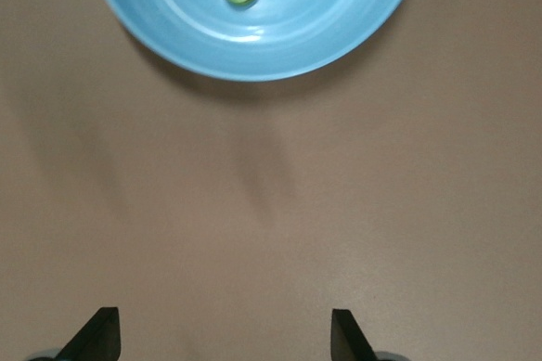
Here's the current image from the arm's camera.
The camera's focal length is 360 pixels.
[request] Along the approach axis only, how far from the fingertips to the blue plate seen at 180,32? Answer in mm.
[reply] 67 millimeters
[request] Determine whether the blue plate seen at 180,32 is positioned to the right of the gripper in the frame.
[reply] No
